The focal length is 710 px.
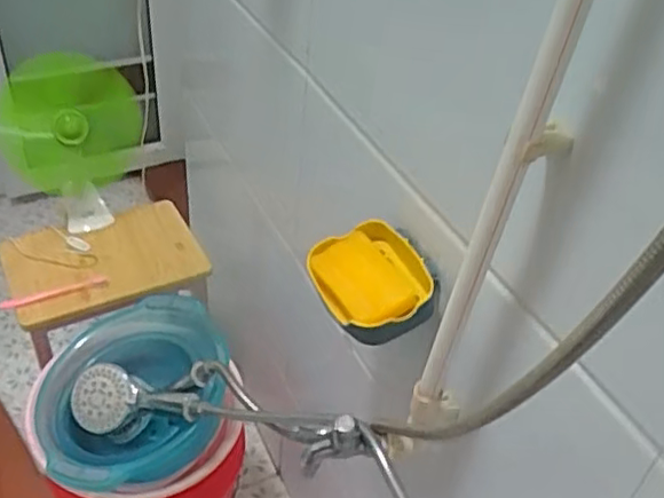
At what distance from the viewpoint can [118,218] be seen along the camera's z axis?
143.9 cm

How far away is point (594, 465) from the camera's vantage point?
23.75 inches

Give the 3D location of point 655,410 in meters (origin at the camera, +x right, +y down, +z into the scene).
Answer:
(0.233, 0.116, 0.520)

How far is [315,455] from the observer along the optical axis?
755mm

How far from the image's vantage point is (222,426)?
40.64 inches

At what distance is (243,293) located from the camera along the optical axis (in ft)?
5.947

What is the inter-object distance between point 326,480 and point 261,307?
51.8 cm

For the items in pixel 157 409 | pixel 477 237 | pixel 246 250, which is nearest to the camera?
pixel 477 237

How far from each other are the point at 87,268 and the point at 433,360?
859mm

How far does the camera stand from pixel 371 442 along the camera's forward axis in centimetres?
73.5

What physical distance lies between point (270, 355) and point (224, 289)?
0.220 meters

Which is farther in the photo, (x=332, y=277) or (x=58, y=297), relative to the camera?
(x=58, y=297)

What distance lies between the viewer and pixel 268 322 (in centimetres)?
175.9

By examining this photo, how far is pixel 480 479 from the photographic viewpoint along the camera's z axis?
0.730 m

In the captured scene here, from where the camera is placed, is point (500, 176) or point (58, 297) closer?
point (500, 176)

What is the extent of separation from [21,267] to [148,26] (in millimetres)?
1171

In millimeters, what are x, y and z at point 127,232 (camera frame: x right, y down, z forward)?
(-411, -32, 1418)

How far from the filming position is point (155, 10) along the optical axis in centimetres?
210.2

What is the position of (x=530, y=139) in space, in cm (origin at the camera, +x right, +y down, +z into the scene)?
(13.5, -7.5, 48.7)

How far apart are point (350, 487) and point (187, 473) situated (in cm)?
41.8

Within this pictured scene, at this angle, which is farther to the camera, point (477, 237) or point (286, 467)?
point (286, 467)

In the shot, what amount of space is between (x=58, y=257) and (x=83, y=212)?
0.132 m

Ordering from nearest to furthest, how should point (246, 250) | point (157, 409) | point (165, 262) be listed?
point (157, 409), point (165, 262), point (246, 250)
